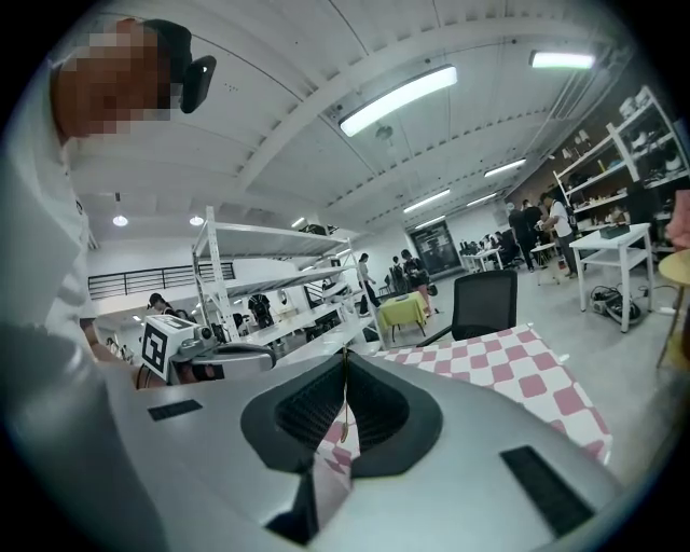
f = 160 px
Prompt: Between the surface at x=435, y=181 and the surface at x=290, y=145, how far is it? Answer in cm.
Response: 355 cm.

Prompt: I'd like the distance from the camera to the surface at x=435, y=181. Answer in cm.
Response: 345 cm.

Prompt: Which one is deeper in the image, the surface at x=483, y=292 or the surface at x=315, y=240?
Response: The surface at x=315, y=240.

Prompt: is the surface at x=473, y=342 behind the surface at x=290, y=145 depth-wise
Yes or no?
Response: No.

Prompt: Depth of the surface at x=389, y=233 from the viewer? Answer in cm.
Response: 514 cm.

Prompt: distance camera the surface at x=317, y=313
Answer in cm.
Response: 155 cm.

